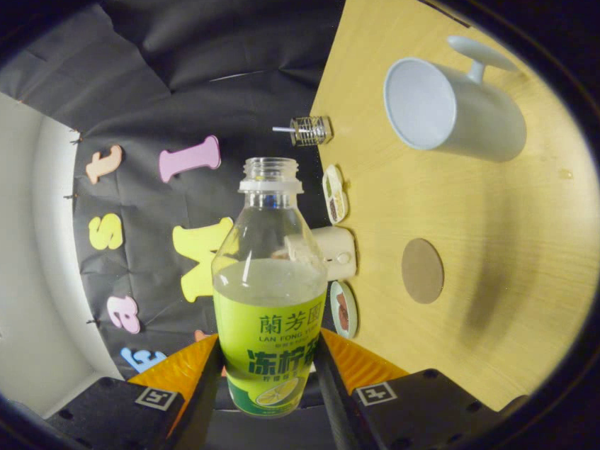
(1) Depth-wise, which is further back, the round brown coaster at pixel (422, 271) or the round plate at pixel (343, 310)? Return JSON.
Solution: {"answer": "round plate"}
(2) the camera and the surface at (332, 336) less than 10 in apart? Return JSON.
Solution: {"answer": true}
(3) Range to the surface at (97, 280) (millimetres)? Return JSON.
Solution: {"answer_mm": 807}
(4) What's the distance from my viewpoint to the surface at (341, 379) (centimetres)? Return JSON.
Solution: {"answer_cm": 7.9}
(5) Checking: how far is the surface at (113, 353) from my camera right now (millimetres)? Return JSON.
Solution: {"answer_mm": 796}
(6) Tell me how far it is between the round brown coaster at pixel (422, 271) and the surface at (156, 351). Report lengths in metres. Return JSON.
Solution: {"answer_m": 1.244}
